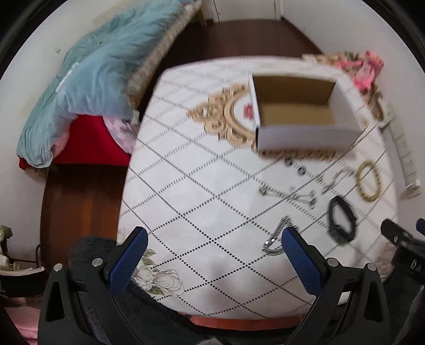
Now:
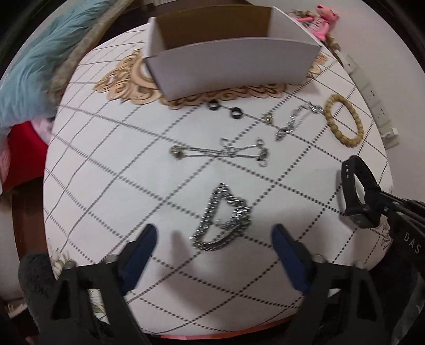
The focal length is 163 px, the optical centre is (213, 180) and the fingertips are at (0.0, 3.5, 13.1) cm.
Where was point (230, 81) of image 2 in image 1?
[301, 146]
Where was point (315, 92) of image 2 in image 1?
[353, 158]
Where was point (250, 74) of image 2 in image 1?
[315, 144]
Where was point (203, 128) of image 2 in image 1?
[280, 177]
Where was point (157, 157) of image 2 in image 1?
[248, 190]
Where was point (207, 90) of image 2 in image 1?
[285, 149]
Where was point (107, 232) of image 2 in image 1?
[198, 234]
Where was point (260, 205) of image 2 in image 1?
[305, 232]
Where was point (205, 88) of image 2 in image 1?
[285, 148]
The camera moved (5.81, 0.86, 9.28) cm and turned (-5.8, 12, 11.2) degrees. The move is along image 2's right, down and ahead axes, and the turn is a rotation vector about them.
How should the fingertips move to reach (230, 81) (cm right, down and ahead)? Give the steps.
In image 1: (301, 146)
Lens distortion: too large to triangulate
Depth: about 15.7 cm
Right of the camera: about 1.8 cm
Down from the camera: about -10.9 cm
From the fingertips = (right, down, depth) - fingertips = (1.8, -10.9, 15.7) - (0.0, 3.5, 13.1) = (1.8, -14.4, 2.6) cm
If I closed now, would that point be between the fingertips? no
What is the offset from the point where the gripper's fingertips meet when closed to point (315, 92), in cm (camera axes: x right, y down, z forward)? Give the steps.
In image 1: (353, 158)
Lens distortion: too large to triangulate
Depth: about 16.4 cm
Right of the camera: about 13.7 cm
Down from the camera: about -11.8 cm
From the fingertips = (right, down, depth) - fingertips = (13.7, -11.8, 16.4) - (0.0, 3.5, 13.1) = (13.7, -15.3, 3.3) cm
If I closed now, would that point be between the fingertips? no
